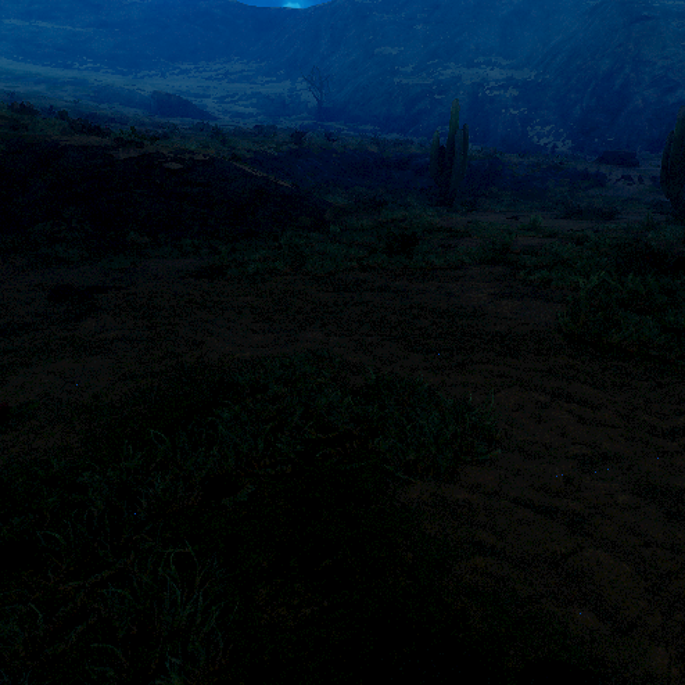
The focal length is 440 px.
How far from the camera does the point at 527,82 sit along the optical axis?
48920 millimetres

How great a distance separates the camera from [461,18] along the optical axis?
67275mm

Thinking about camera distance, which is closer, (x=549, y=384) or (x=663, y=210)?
(x=549, y=384)

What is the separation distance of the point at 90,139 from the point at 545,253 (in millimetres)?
10656

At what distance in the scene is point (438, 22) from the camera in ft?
225

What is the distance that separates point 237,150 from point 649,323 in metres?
21.3

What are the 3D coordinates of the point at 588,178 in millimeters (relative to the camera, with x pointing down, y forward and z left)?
(-9739, 25417, -14640)

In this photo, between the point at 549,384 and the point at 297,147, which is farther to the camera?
the point at 297,147

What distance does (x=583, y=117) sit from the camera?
41108 mm

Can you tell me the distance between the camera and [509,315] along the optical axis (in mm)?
4122

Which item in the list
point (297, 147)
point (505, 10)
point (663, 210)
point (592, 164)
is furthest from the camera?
point (505, 10)

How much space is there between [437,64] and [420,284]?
66604 mm

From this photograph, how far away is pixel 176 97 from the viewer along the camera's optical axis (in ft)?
162

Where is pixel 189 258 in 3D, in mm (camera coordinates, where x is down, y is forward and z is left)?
(-1552, 8489, 2809)

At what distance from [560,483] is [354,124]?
6036 centimetres

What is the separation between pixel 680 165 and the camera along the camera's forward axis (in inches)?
517

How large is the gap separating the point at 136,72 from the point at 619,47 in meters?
78.2

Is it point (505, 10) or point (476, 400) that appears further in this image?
point (505, 10)

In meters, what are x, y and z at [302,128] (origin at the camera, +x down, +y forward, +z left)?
(-22.99, 48.40, 4.08)

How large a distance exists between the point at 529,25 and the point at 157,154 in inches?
2818

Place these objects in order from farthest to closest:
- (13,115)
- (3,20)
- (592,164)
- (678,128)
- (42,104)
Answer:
(3,20), (42,104), (592,164), (13,115), (678,128)

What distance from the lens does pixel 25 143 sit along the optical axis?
34.2 feet

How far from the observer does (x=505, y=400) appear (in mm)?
2481
